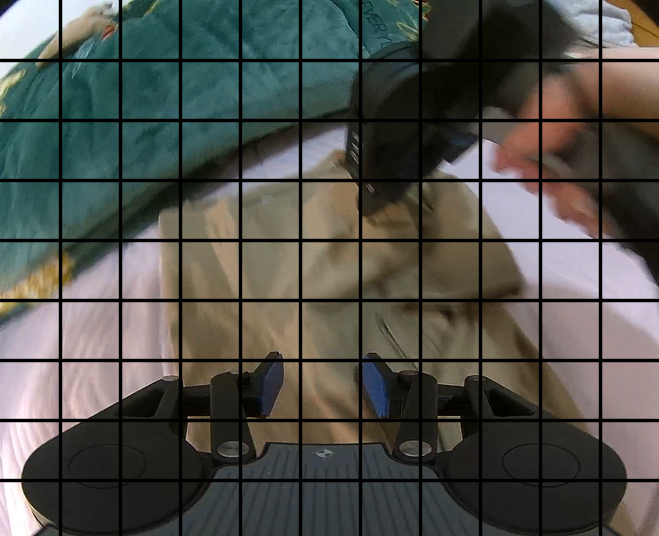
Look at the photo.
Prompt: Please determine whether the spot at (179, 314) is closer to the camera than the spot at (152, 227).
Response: Yes

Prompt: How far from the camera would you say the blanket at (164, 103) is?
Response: 26.1 centimeters

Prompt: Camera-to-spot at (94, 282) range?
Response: 26.1 centimeters

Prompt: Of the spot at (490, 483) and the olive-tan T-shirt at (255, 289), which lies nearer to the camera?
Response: The spot at (490, 483)

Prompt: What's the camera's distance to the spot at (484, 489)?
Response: 4.4 centimeters

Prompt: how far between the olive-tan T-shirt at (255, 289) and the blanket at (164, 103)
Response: 24.9 centimeters

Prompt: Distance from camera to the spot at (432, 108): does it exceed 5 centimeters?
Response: Yes

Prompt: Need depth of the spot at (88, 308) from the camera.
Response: 24.0 centimeters

